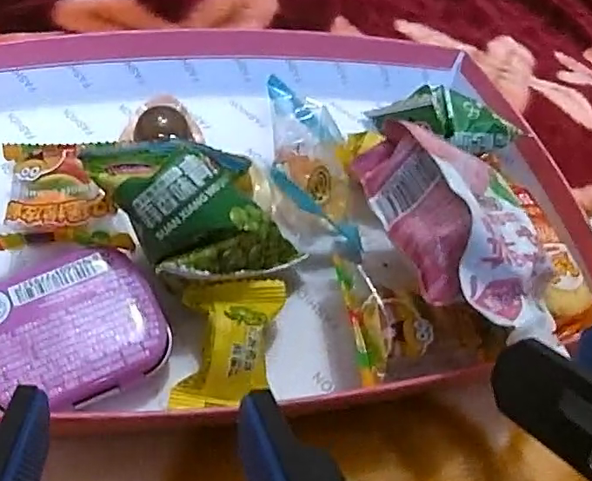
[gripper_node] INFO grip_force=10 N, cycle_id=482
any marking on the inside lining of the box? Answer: Yes, the word FASHION is repeated across the white lining.
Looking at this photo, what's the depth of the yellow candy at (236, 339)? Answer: About 6.0in from the camera.
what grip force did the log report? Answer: The log reported a grip force of 10 N.
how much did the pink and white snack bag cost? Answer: can't tell from the photo
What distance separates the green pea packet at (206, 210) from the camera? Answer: About 6.1in.
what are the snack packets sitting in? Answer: a shallow box with a pink rim
